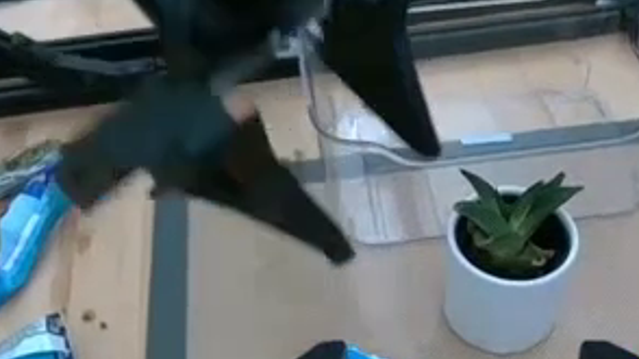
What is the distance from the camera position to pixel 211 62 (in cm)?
25.2

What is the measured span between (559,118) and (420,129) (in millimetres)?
298

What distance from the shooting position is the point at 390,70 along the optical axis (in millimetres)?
304

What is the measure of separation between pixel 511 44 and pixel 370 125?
6.56 inches

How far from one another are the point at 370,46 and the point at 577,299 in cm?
24.2

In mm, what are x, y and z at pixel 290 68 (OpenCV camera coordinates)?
(-23, -95, 629)

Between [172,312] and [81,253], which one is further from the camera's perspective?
[81,253]

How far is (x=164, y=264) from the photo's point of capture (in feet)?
1.626

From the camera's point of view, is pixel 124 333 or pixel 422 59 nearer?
pixel 124 333

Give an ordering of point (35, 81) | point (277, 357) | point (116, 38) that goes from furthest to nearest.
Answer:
1. point (116, 38)
2. point (35, 81)
3. point (277, 357)

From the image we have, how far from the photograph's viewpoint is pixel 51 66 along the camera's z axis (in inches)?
23.67

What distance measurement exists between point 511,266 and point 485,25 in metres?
0.316

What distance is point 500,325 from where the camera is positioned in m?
0.399

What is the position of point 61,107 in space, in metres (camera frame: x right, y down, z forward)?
(-0.213, -0.058, 0.623)

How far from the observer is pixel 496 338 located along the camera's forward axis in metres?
0.408

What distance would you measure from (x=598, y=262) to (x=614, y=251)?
0.59 inches

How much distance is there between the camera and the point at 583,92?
1.924ft

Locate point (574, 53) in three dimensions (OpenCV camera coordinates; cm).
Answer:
(23.1, -11.3, 62.5)

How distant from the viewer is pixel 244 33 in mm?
254

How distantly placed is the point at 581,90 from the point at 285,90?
0.252 meters

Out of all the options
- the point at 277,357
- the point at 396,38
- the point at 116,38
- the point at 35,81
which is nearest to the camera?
the point at 396,38

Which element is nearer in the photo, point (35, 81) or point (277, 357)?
point (277, 357)

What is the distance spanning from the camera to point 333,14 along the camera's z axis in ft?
1.006
